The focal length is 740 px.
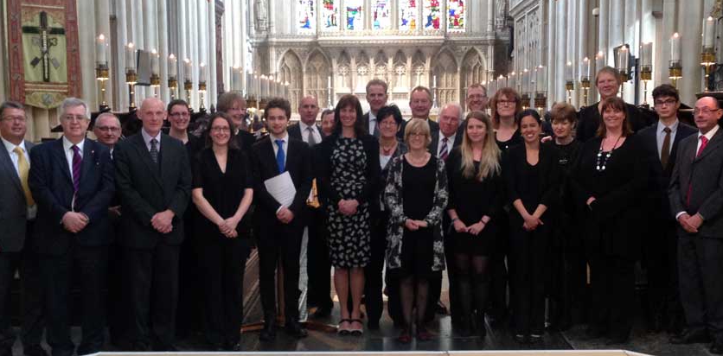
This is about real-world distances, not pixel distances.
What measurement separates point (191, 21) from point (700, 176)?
1860 cm

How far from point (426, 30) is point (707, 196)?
26722 millimetres

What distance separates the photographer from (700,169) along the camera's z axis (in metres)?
5.20

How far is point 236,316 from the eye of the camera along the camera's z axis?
5.26 m

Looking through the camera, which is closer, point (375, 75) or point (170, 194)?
point (170, 194)

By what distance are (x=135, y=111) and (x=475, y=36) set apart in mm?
25137

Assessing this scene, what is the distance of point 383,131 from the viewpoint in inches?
228

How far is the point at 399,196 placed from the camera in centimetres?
538

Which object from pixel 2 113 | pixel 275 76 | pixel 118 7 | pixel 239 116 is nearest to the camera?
pixel 2 113

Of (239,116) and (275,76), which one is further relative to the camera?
(275,76)

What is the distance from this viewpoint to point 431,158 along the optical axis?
17.7 feet

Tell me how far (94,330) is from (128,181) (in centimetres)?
107

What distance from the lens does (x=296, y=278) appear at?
5.60 meters

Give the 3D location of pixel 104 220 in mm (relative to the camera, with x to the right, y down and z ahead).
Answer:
(-1748, 291, 5003)

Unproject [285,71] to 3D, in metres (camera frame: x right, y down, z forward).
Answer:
(-3.30, -4.66, 32.13)

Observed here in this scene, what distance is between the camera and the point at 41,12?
32.6 feet

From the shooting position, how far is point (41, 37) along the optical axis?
996 cm

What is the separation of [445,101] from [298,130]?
82.4ft

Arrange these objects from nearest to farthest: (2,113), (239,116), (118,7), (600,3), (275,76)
1. (2,113)
2. (239,116)
3. (118,7)
4. (600,3)
5. (275,76)

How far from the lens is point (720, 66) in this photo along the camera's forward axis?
10.8 meters

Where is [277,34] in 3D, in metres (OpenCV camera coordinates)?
(-3.64, -6.21, 31.76)

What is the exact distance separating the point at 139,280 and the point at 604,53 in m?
15.3
